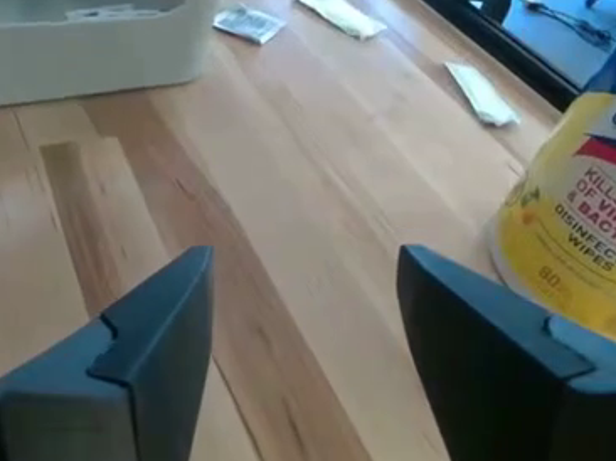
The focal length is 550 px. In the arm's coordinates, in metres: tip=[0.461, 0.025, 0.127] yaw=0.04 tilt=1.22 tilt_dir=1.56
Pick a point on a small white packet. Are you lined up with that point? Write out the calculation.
Small white packet: at (322, 2)
Spot straight below the gripper: below the image
Offset right in the image ≈ 0.063 m
Offset up in the image ≈ 0.425 m
Image right, in the arm's axes = (cos(yaw), sin(yaw)) = (cos(0.04), sin(0.04)) = (0.999, 0.040)
Image up, in the arm's axes = (-sin(yaw), cos(yaw)) = (-0.040, 0.999)
Move = offset right × image right + offset up × image up = 0.063 × (0.999, 0.040) + 0.425 × (-0.040, 0.999) = (0.046, 0.427) m
New position = tip + move = (0.461, 0.025) + (0.046, 0.427) = (0.507, 0.452) m
Distance to move = √(0.046² + 0.427²) = 0.429 m
Lined up (within 0.02 m)? 0.429 ≥ 0.02, so no
